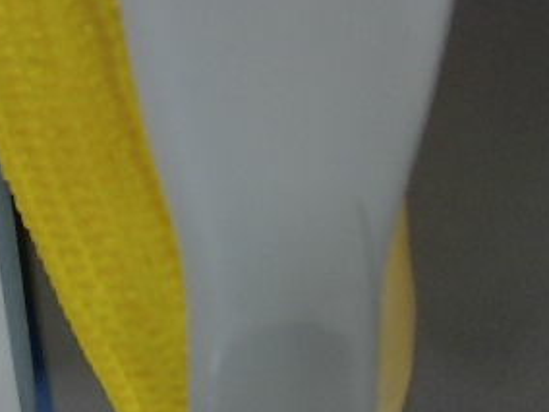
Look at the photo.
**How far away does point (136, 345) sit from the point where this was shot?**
~0.186 m

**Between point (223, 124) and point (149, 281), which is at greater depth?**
point (149, 281)

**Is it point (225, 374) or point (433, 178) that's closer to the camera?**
point (225, 374)

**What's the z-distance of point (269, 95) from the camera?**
~0.114 m

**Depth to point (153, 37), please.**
~0.114 m

